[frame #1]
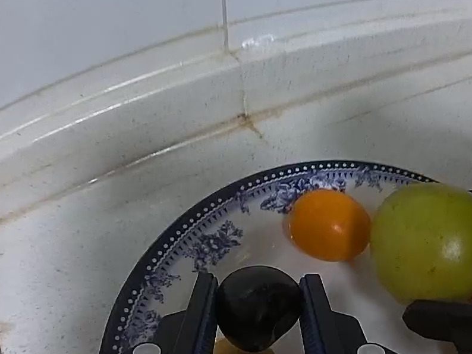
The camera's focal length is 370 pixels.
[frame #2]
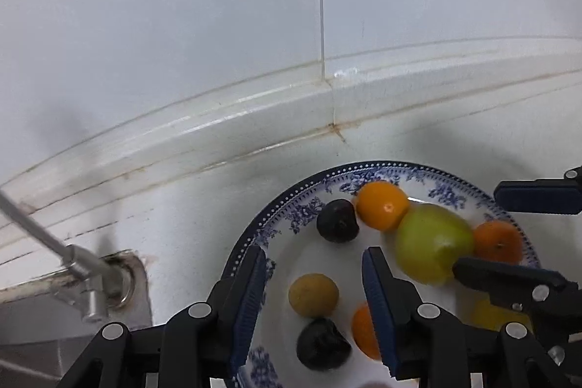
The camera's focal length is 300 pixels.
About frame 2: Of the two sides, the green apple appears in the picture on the right.
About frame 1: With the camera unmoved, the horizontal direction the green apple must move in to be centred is left.
